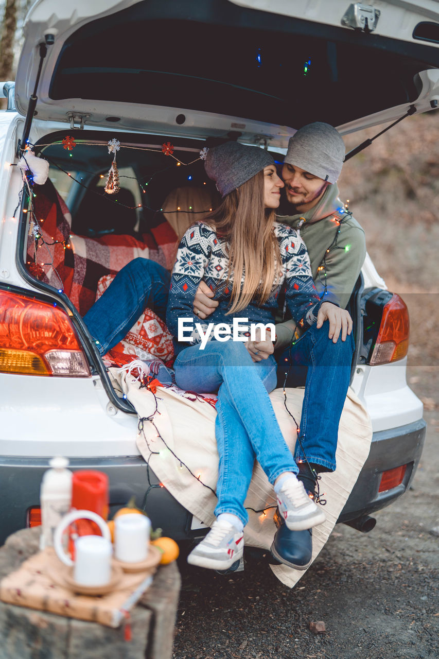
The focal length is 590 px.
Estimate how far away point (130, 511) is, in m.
1.656
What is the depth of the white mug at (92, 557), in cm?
131.8
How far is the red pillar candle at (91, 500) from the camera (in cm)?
145.8
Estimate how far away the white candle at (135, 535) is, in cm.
142.9
